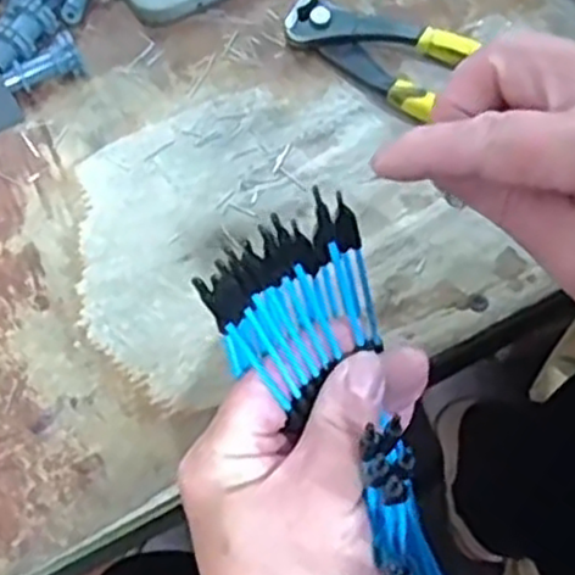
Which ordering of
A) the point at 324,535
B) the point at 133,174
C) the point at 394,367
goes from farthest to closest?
the point at 133,174, the point at 394,367, the point at 324,535

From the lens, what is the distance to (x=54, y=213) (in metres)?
0.387

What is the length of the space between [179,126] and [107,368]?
12.3cm

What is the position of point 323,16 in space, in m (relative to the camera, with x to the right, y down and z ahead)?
(0.017, -0.130, 0.415)

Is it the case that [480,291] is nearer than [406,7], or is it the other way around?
[480,291]

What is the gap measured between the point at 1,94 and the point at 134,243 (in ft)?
0.332

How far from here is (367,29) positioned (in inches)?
16.23

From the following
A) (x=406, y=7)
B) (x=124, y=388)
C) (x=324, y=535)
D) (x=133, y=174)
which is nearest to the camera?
(x=324, y=535)

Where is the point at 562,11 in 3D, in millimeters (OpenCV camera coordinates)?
(135, -136, 435)

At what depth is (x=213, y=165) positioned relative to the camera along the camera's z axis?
1.317 feet

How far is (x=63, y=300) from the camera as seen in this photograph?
37.0cm

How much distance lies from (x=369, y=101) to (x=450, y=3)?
7.4cm

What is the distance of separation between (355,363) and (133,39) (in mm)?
222

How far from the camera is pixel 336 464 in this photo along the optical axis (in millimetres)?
283

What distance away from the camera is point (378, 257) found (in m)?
0.381

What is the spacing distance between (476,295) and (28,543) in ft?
0.667

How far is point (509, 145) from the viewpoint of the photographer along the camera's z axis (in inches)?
9.48

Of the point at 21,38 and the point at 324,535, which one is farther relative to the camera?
the point at 21,38

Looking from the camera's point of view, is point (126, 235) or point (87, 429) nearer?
point (87, 429)

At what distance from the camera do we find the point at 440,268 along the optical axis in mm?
380

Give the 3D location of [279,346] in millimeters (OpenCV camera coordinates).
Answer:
(-3, 20, 296)

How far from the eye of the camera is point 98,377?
1.169 feet

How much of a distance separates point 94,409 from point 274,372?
95 millimetres
